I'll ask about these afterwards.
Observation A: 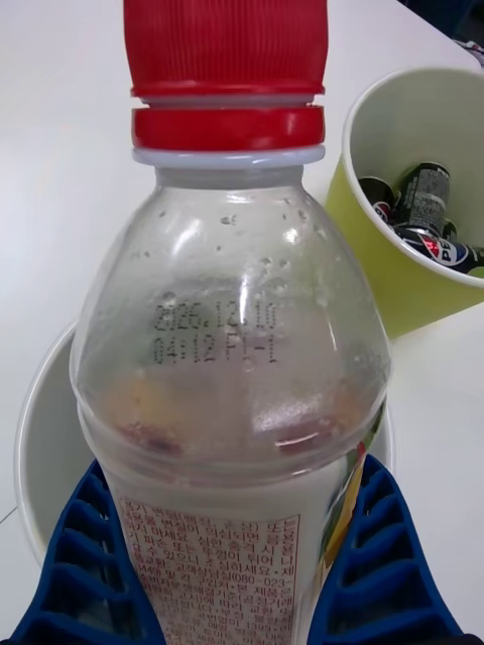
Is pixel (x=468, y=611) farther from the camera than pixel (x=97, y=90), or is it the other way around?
pixel (x=97, y=90)
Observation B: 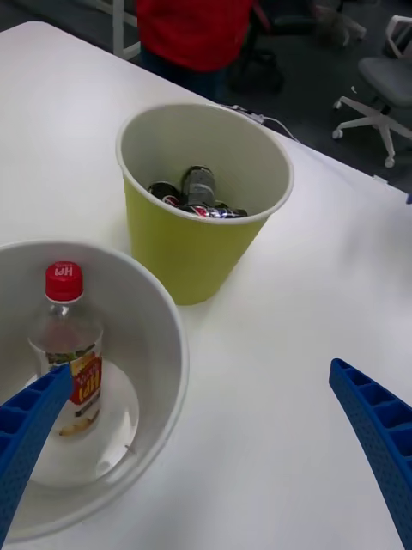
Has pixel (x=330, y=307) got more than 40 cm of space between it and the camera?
yep
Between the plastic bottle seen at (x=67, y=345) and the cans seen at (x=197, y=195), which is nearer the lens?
plastic bottle
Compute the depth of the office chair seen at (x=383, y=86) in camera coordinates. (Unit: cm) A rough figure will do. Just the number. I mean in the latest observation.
208
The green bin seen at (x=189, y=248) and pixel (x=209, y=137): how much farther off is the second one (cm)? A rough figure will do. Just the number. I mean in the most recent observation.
9
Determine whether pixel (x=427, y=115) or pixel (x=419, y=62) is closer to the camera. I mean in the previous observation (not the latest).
pixel (x=427, y=115)
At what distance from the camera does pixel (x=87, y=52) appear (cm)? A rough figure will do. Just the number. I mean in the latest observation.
87
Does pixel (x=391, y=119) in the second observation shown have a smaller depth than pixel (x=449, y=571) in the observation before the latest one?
nope
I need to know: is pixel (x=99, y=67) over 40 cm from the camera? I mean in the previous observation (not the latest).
yep
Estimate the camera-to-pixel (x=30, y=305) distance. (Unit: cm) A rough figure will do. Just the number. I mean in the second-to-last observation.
43
